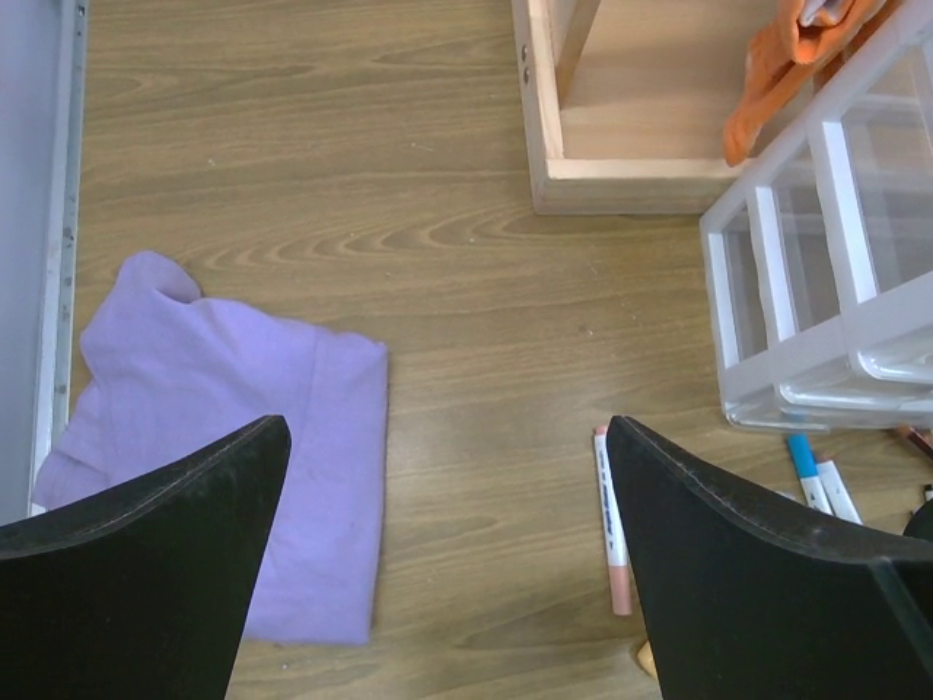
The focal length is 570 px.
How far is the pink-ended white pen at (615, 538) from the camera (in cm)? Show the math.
Real size: about 12.2 cm
Edges: (602, 428), (624, 614)
Size in pixels = sqrt((624 - 602)^2 + (614 - 428)^2) = 187 px
Depth = focal length * real size / size in pixels = 570 * 12.2 / 187 = 37.2 cm
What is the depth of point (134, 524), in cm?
8.3
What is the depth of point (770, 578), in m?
0.070
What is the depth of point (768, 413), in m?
0.384
